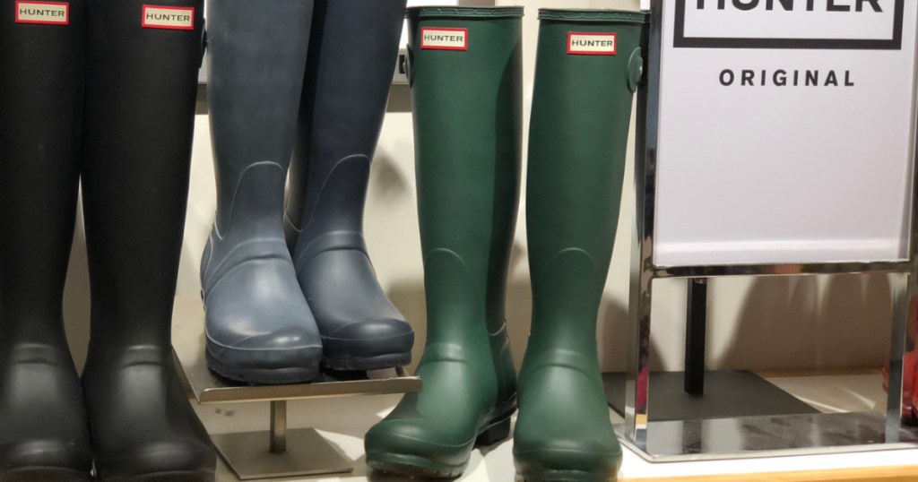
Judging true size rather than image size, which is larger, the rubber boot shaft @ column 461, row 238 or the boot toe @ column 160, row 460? The rubber boot shaft
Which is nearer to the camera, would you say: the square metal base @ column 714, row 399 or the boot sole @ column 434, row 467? The boot sole
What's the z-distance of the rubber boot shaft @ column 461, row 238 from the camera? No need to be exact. 1.6 m
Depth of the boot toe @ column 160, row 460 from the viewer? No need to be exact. 1.4 m
